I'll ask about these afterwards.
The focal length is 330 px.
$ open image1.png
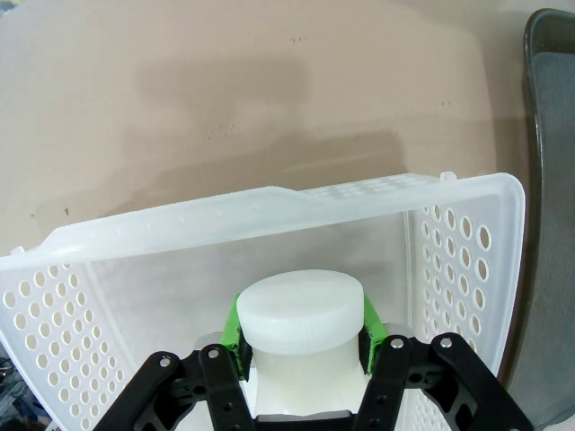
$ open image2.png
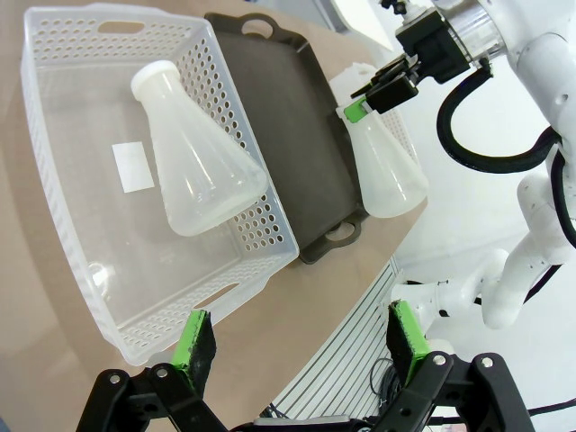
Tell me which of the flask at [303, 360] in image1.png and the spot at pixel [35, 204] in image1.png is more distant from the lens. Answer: the spot at pixel [35, 204] in image1.png
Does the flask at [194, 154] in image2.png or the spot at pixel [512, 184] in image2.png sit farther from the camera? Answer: the spot at pixel [512, 184] in image2.png
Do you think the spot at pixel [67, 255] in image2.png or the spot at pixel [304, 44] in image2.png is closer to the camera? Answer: the spot at pixel [67, 255] in image2.png
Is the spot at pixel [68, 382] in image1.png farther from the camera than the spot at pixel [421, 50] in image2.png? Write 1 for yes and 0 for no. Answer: 0
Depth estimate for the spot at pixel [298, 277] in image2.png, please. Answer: 457 millimetres
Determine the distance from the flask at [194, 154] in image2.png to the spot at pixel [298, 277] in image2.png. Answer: 249 millimetres
